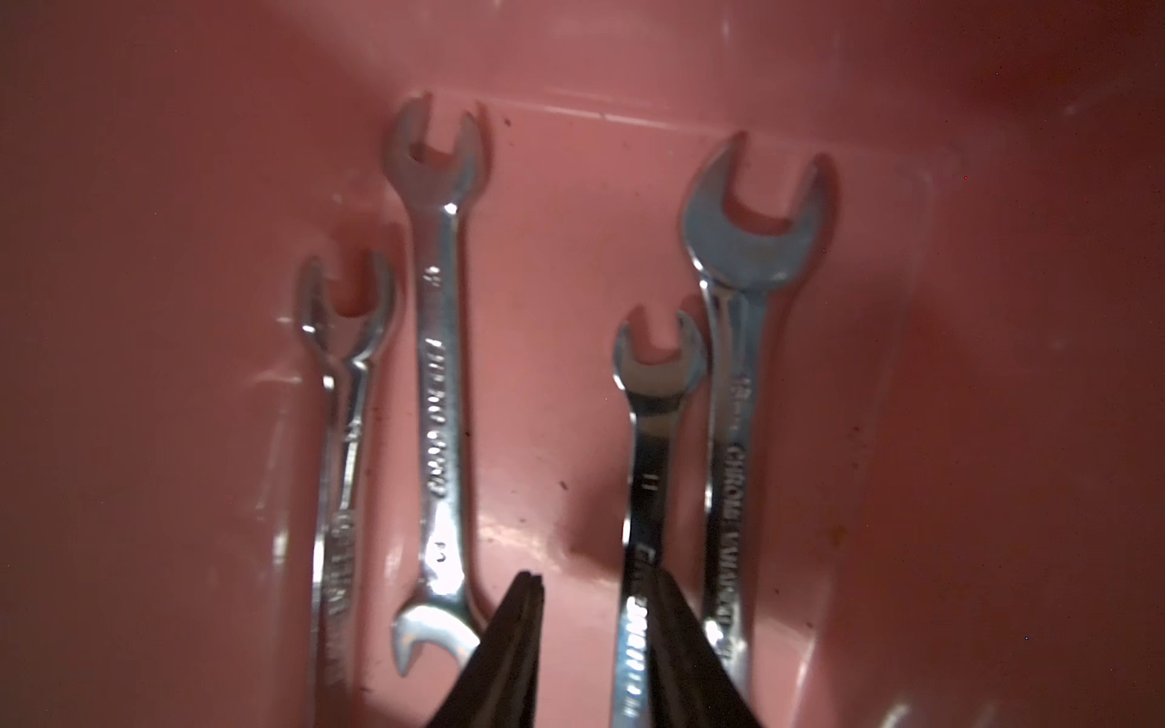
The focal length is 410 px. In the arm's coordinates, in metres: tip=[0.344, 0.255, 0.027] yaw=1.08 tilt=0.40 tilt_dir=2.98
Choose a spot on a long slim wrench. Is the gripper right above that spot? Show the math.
Long slim wrench: at (657, 387)
Spot straight below the gripper: (592, 554)
Offset right in the picture ~ 0.016 m
Offset up in the picture ~ 0.044 m
Picture right, in the arm's axes = (cos(yaw), sin(yaw)) = (cos(1.08), sin(1.08)) = (0.471, 0.882)
Picture up, in the arm's axes = (-sin(yaw), cos(yaw)) = (-0.882, 0.471)
Move = offset right * picture right + offset up * picture up = 0.016 * (0.471, 0.882) + 0.044 * (-0.882, 0.471) = (-0.031, 0.035) m
New position = tip + move = (0.344, 0.255) + (-0.031, 0.035) = (0.313, 0.290) m
Distance to move = sqrt((-0.031)**2 + 0.035**2) = 0.047 m
Lined up (within 0.02 m)? 0.047 >= 0.02, so no
